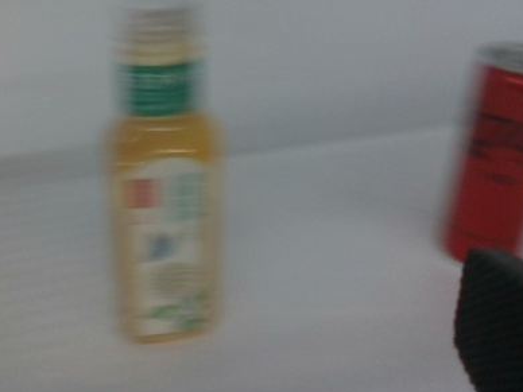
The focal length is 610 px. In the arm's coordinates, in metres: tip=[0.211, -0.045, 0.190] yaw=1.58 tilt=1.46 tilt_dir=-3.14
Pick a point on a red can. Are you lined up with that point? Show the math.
Red can: pixel (510, 150)
Where the gripper would land if lowered straight down: below the picture
Offset right in the picture ≈ 0.183 m
Offset up in the picture ≈ 0.225 m
Picture right, in the arm's axes = (cos(yaw), sin(yaw)) = (cos(1.58), sin(1.58)) = (-0.009, 1.000)
Picture up, in the arm's axes = (-sin(yaw), cos(yaw)) = (-1.000, -0.009)
Move = offset right × picture right + offset up × picture up = 0.183 × (-0.009, 1.000) + 0.225 × (-1.000, -0.009) = (-0.227, 0.181) m
Target = tip + move = (0.211, -0.045) + (-0.227, 0.181) = (-0.016, 0.136) m
Length of the move = √((-0.227)² + 0.181²) = 0.290 m
Lined up (within 0.02 m)? 0.290 ≥ 0.02, so no
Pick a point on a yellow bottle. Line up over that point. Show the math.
Yellow bottle: pixel (163, 183)
Where the gripper would land if lowered straight down: below the picture
Offset right in the picture ≈ -0.019 m
Offset up in the picture ≈ 0.176 m
Picture right, in the arm's axes = (cos(yaw), sin(yaw)) = (cos(1.58), sin(1.58)) = (-0.009, 1.000)
Picture up, in the arm's axes = (-sin(yaw), cos(yaw)) = (-1.000, -0.009)
Move = offset right × picture right + offset up × picture up = -0.019 × (-0.009, 1.000) + 0.176 × (-1.000, -0.009) = (-0.176, -0.021) m
Target = tip + move = (0.211, -0.045) + (-0.176, -0.021) = (0.035, -0.066) m
Length of the move = √((-0.176)² + (-0.021)²) = 0.177 m
Lined up before the move (within 0.02 m)? 0.177 ≥ 0.02, so no
